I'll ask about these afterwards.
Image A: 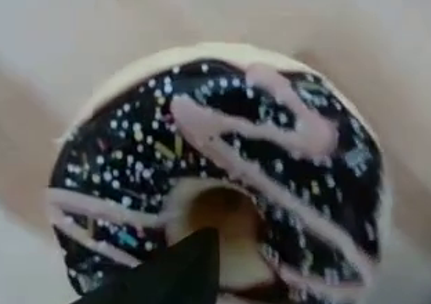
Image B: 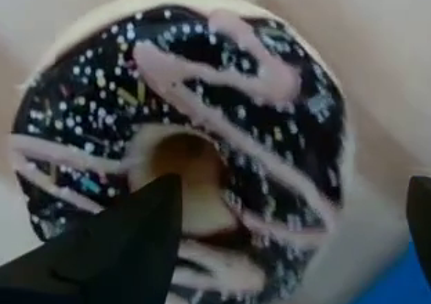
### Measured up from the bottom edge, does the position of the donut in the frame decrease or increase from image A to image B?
increase

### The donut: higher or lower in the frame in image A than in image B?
lower

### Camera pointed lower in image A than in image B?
no

